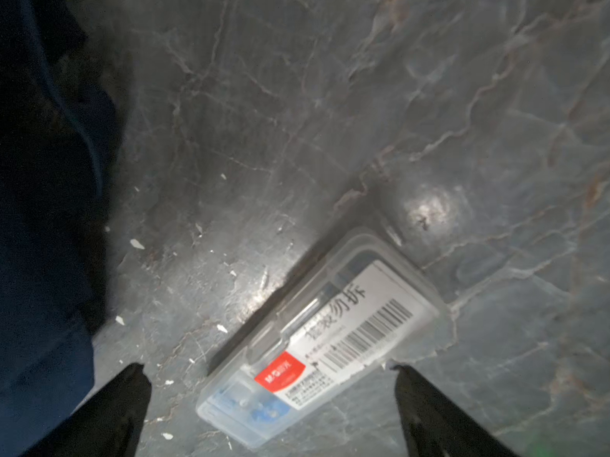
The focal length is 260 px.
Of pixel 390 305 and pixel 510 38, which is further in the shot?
pixel 390 305

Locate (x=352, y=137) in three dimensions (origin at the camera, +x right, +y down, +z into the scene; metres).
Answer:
(0.015, -0.029, 0.090)

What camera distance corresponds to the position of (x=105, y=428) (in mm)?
66

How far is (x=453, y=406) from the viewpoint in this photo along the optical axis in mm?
77

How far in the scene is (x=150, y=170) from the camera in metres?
0.10

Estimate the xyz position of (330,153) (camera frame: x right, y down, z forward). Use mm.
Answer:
(8, -25, 93)

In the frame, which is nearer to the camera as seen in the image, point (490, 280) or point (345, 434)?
point (490, 280)

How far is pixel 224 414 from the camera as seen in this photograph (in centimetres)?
13.2

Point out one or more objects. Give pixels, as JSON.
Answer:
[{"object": "small clear plastic box", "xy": [325, 338]}]

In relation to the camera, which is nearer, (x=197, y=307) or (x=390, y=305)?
(x=390, y=305)

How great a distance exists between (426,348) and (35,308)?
0.15 metres

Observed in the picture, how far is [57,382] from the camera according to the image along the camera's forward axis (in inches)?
3.60

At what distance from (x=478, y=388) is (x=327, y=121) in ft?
0.44

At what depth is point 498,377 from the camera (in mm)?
128

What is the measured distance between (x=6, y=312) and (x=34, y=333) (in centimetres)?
1.2

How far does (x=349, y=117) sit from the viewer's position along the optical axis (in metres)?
0.09

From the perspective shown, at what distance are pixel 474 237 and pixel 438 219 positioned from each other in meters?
0.01

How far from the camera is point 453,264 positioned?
10.7 cm
